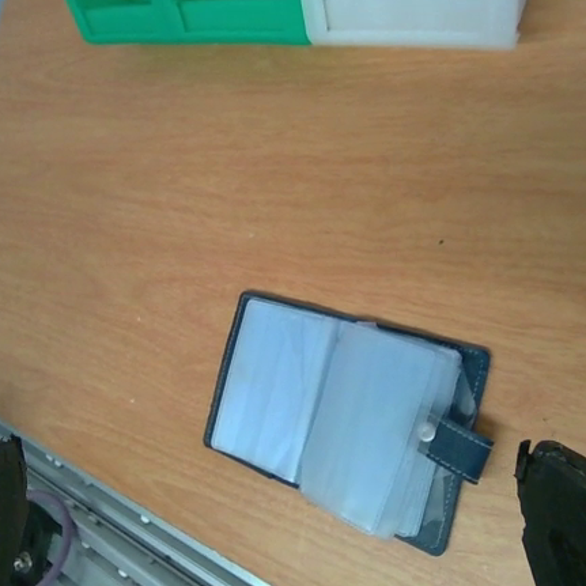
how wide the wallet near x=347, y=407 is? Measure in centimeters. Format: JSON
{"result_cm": 10.2}
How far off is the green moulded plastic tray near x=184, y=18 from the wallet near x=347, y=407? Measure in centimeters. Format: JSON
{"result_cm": 28.6}
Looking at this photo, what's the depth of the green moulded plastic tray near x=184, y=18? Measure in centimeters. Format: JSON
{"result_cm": 37.5}
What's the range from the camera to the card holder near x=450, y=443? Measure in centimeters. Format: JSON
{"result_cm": 24.9}
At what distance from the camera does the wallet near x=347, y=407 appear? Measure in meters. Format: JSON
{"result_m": 0.283}
